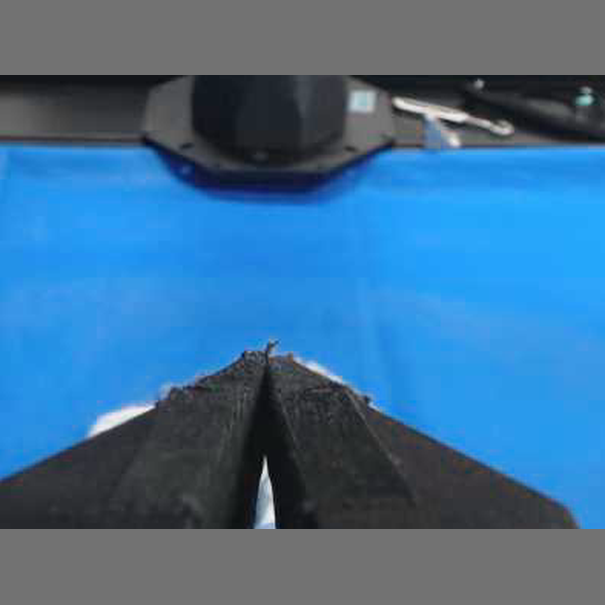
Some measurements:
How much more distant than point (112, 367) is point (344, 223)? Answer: 16.0 centimeters
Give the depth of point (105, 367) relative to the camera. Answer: 56.9 centimeters
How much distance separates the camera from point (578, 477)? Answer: 50.5 centimeters
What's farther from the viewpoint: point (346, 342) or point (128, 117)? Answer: Point (128, 117)
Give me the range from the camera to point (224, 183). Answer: 76.3 centimeters
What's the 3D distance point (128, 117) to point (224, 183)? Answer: 17.4 centimeters
